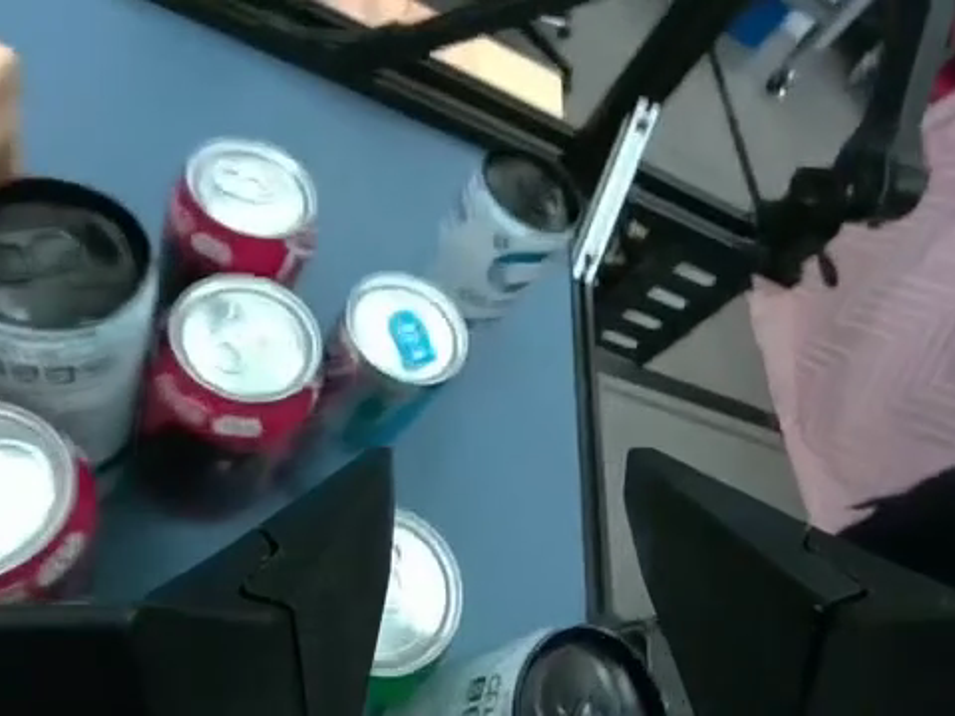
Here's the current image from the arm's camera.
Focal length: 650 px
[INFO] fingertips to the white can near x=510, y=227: 21 centimetres.
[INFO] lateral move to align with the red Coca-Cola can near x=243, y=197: Left 10 centimetres.
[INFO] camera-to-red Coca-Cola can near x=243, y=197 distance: 27 centimetres.
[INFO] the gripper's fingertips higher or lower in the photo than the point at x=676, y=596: Higher.
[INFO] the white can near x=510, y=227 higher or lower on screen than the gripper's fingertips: Higher.
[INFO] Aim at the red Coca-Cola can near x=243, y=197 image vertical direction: Up.
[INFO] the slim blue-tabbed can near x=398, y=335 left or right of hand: Left.
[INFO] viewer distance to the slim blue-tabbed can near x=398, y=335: 26 centimetres.
